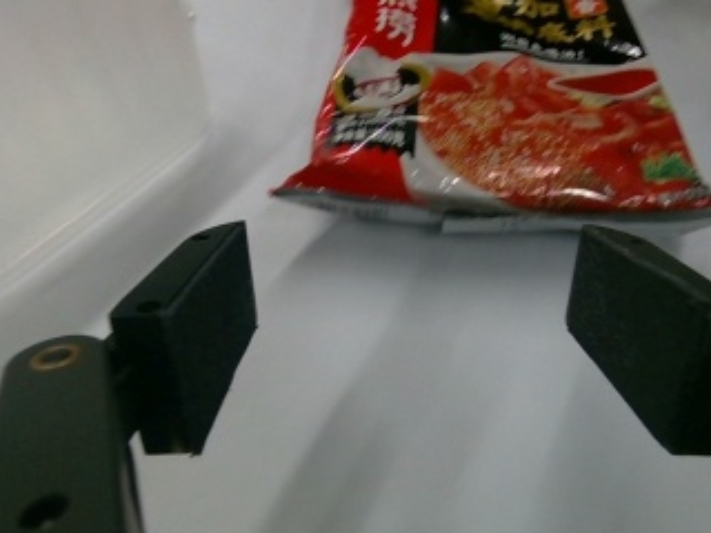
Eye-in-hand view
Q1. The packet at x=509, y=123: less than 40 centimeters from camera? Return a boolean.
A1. true

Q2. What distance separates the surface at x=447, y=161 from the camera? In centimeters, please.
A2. 16.3 centimeters

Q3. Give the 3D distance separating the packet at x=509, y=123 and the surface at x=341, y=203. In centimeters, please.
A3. 6.6 centimeters

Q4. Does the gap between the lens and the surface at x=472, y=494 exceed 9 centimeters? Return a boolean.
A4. true

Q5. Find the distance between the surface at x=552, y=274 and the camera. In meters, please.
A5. 0.177 meters

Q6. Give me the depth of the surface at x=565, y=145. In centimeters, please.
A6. 16.3 centimeters

